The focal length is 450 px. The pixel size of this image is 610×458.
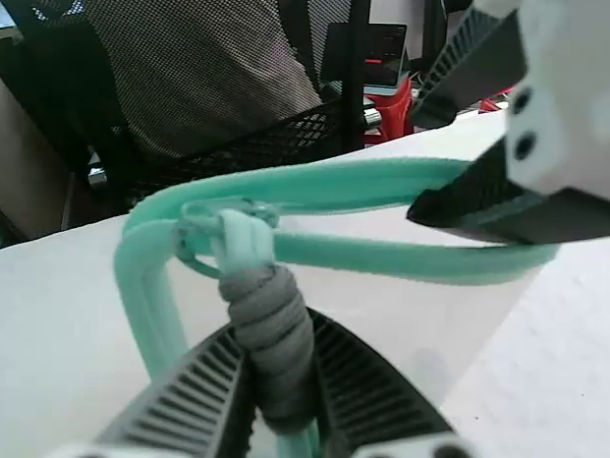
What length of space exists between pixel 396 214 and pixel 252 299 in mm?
315

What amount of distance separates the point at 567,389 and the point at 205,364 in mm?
268

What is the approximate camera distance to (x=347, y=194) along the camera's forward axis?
132mm

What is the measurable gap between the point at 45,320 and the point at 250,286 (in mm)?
299

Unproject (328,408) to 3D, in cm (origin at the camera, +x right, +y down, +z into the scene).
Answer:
(0.5, 3.5, 8.8)

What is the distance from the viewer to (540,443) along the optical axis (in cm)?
26.2

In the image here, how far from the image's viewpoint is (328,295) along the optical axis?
0.34m

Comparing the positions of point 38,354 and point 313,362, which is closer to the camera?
point 313,362

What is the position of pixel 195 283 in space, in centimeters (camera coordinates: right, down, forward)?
(-8.8, 4.4, 35.9)

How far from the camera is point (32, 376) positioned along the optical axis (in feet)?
1.00

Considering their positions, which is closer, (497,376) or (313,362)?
(313,362)

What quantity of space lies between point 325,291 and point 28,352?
219 mm

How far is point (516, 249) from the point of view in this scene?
129mm

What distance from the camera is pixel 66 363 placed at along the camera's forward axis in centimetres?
31.0

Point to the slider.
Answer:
(220, 216)

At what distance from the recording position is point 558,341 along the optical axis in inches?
11.91

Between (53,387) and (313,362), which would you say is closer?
(313,362)

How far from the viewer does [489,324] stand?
1.041 ft
